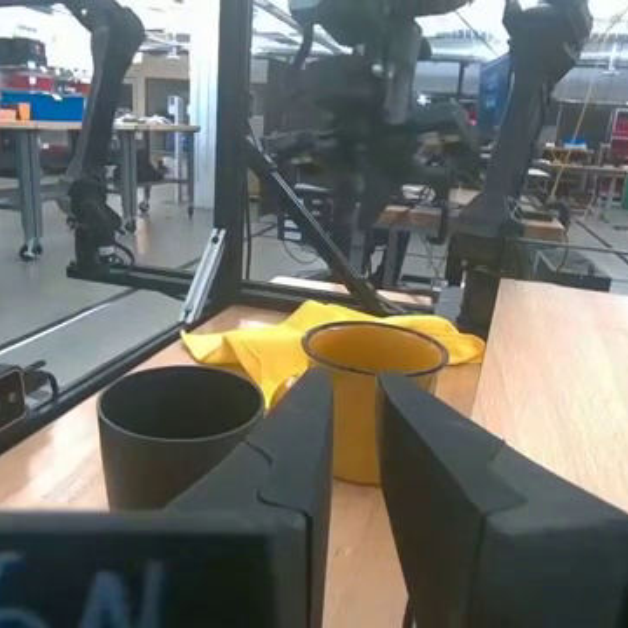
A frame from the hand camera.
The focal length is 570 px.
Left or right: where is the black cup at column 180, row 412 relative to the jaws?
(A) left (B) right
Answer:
A
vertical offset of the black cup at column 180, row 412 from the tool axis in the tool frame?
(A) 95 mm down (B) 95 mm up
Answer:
A
